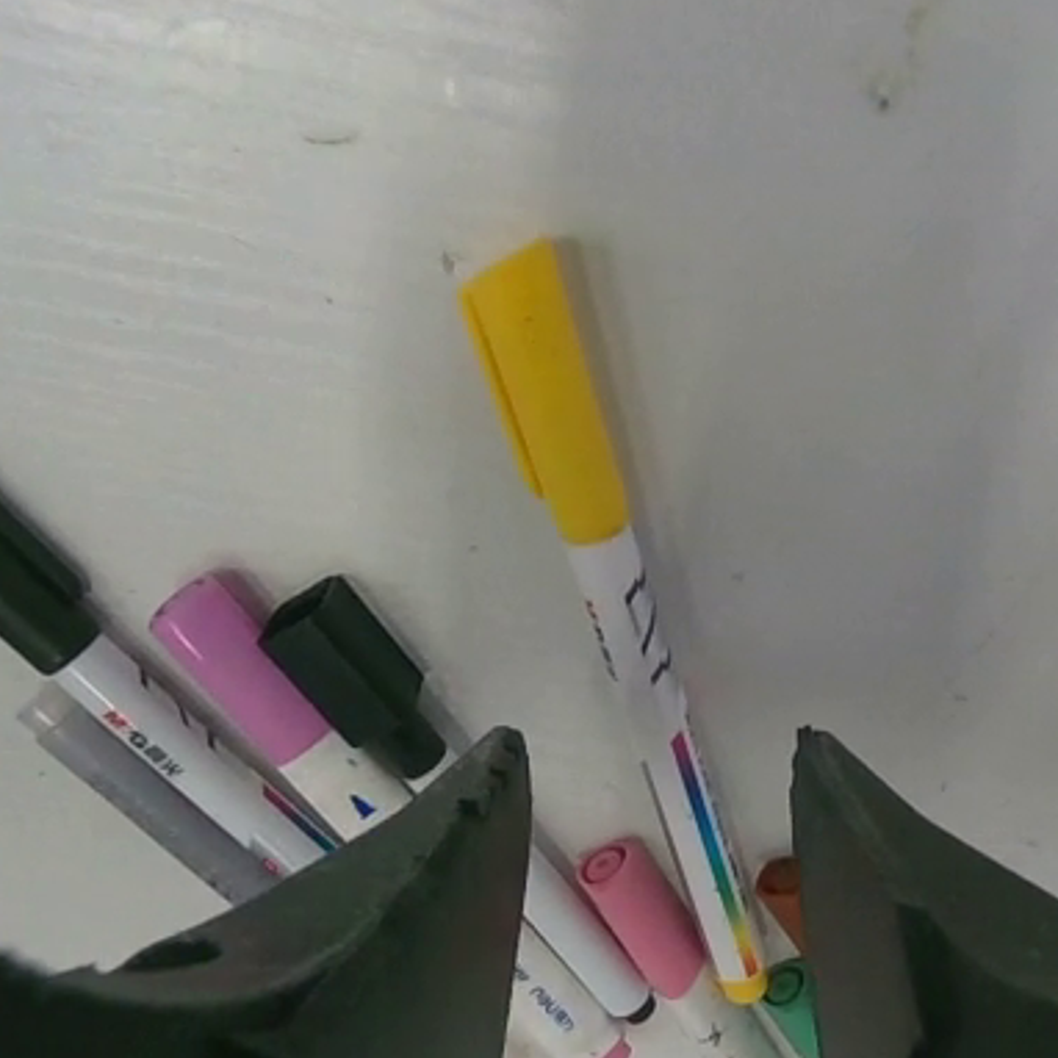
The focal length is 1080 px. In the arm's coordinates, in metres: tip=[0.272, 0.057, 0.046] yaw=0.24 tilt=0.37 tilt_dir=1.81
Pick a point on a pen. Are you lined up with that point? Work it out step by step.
Pen: pixel (516, 303)
Going straight down, the gripper lands at: (662, 661)
Offset right in the picture: about -0.019 m
Offset up in the picture: about 0.055 m
Picture right, in the arm's axes = (cos(yaw), sin(yaw)) = (cos(0.24), sin(0.24)) = (0.971, 0.238)
Picture up, in the arm's axes = (-sin(yaw), cos(yaw)) = (-0.238, 0.971)
Move = offset right * picture right + offset up * picture up = -0.019 * (0.971, 0.238) + 0.055 * (-0.238, 0.971) = (-0.032, 0.049) m
New position = tip + move = (0.272, 0.057) + (-0.032, 0.049) = (0.240, 0.106) m
Length of the move = sqrt((-0.032)^2 + 0.049^2) = 0.059 m
Lined up (within 0.02 m)? 0.059 >= 0.02, so no
